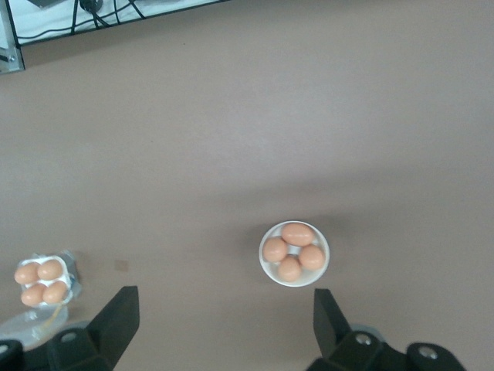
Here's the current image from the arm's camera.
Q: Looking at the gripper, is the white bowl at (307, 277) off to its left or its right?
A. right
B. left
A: A.
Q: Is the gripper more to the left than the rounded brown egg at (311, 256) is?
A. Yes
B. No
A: A.
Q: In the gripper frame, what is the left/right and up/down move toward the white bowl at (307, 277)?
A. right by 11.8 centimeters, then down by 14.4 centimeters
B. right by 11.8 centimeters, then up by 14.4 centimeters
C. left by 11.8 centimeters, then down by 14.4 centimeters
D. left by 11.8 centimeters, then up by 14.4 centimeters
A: A.
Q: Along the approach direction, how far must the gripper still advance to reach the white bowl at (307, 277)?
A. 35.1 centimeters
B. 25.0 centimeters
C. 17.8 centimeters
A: A.
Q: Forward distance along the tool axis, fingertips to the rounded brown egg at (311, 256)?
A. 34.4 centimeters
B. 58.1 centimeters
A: A.
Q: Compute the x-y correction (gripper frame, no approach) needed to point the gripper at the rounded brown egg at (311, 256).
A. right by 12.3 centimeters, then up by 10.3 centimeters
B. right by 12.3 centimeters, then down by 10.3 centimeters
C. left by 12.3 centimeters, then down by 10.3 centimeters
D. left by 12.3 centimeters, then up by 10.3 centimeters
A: B.
